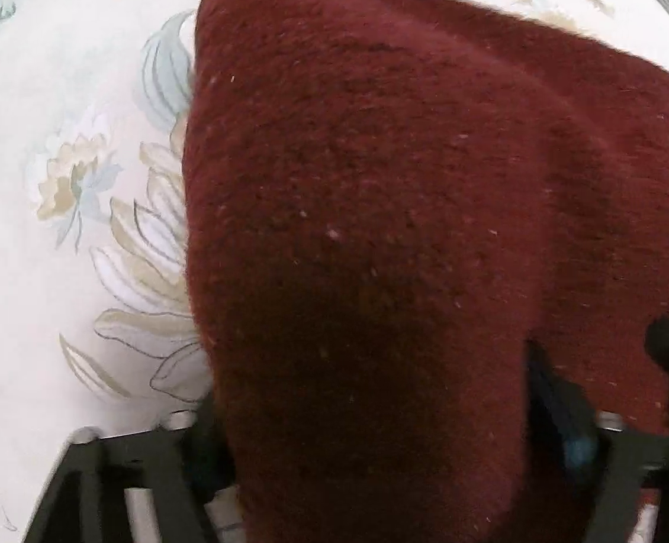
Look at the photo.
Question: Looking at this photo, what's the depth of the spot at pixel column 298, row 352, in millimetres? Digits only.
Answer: 77

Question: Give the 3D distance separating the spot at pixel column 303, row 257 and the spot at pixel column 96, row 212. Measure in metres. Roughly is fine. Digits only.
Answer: 0.10

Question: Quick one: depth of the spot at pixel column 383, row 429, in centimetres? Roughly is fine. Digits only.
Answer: 8

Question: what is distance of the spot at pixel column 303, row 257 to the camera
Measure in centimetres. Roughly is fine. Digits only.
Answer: 8

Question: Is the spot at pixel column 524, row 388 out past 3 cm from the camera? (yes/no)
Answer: yes

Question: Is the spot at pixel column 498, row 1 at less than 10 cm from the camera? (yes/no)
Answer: no

